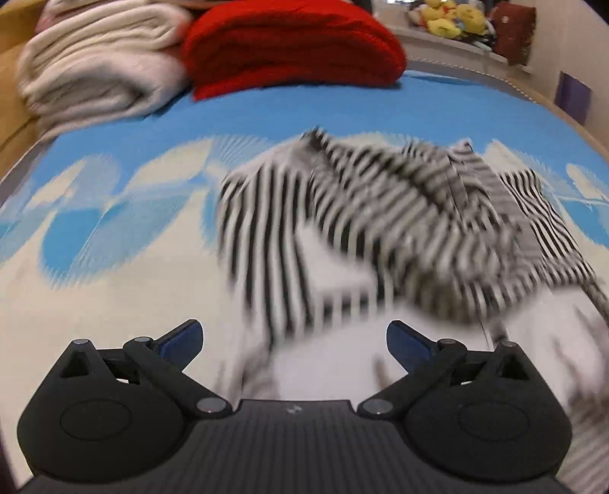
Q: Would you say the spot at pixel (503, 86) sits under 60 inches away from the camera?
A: yep
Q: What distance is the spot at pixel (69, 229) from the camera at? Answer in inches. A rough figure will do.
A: ~13 inches
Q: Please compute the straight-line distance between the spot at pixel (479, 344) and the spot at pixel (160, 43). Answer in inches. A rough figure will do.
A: ~34 inches
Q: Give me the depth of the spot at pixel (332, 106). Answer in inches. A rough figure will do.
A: ~22 inches
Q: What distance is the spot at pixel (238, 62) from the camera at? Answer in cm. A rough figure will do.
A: ~58 centimetres
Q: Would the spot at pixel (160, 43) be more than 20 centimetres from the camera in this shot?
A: yep
